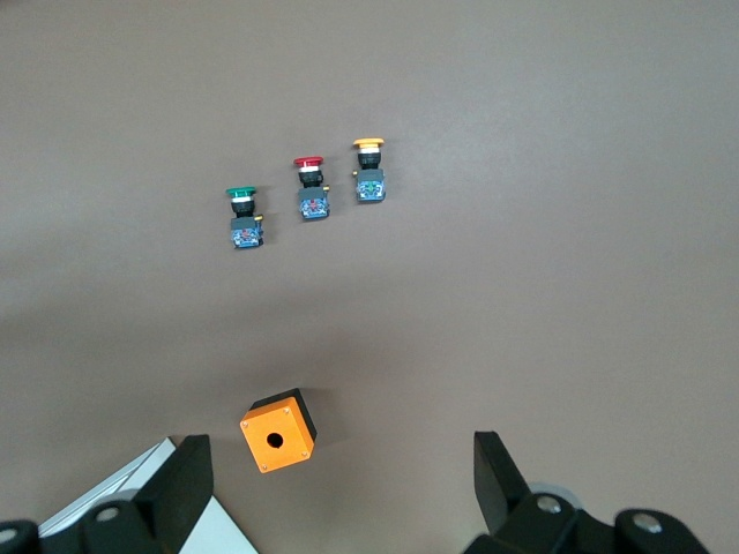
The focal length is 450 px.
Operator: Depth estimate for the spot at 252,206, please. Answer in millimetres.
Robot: I'd say 581 millimetres.
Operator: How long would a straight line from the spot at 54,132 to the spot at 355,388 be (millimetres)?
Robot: Roughly 535 millimetres in a straight line.
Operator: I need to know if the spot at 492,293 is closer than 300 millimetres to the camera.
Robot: No
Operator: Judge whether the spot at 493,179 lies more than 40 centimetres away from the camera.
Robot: Yes
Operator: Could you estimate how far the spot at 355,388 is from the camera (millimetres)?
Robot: The depth is 636 millimetres.
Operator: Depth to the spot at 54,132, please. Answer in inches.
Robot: Roughly 23.3 inches.
